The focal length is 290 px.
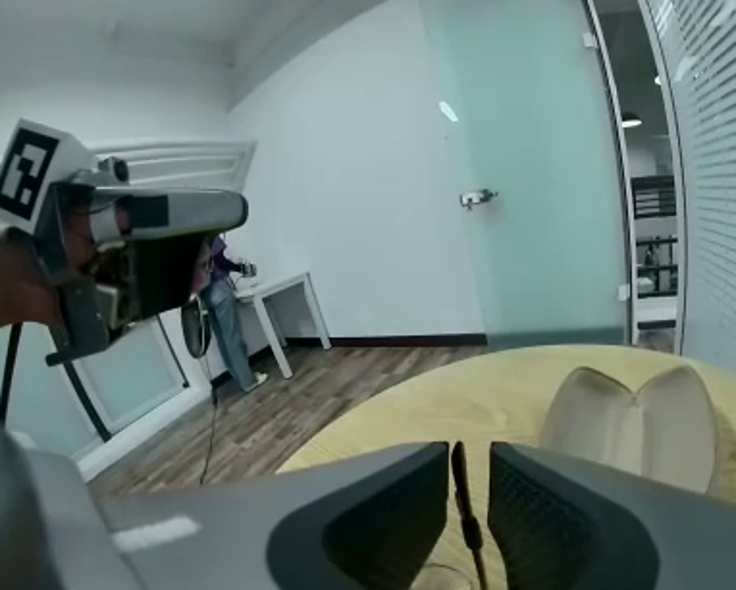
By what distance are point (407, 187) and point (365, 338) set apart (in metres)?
1.265

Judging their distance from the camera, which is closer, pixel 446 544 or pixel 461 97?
pixel 446 544

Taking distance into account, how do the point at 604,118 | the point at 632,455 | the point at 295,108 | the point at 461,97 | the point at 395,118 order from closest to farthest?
the point at 632,455 < the point at 604,118 < the point at 461,97 < the point at 395,118 < the point at 295,108

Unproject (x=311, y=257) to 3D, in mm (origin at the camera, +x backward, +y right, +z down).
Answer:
(-2539, -481, -312)

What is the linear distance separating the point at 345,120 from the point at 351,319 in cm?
151.2

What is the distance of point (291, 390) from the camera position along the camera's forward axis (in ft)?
7.165

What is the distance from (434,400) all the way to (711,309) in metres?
0.615

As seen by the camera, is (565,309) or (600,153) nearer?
(600,153)

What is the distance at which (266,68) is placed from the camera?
2292mm

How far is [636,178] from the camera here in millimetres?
1108

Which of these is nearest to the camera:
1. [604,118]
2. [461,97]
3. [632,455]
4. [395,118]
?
[632,455]

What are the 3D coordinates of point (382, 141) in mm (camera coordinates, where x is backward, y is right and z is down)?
(-1823, 51, -999)

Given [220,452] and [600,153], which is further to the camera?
[220,452]

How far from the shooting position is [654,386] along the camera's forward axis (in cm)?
17.5

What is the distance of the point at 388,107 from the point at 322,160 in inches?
25.93

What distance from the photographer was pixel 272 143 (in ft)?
8.021

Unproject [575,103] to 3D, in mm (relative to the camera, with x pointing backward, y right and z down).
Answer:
(-1052, 955, -1002)

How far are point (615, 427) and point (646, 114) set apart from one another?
2.175 metres

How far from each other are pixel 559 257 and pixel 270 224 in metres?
2.418

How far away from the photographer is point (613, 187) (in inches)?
41.93

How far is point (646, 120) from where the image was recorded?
1121 millimetres

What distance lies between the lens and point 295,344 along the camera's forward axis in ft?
9.945

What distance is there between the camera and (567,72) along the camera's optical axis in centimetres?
102.1
